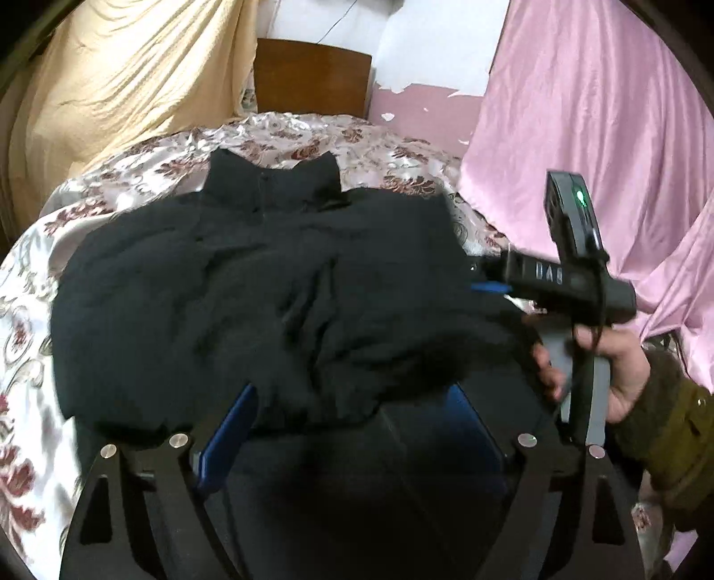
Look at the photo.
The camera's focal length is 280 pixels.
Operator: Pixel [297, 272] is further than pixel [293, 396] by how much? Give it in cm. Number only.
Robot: 4.3
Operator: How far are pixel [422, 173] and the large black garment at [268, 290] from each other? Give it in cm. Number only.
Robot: 67.6
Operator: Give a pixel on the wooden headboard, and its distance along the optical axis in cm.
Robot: [313, 76], 111.1 cm
